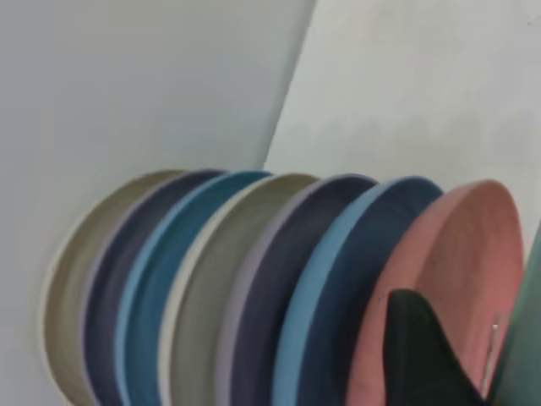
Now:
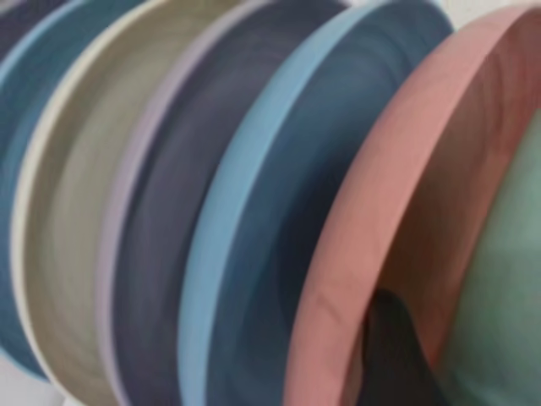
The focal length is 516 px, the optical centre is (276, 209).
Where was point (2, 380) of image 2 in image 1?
out of view
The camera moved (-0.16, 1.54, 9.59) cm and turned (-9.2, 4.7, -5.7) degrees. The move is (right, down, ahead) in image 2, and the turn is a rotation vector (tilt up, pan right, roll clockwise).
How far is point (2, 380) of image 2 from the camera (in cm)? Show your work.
Match in image 1: out of view, so can't triangulate
Depth by eye ≈ 36.3 cm
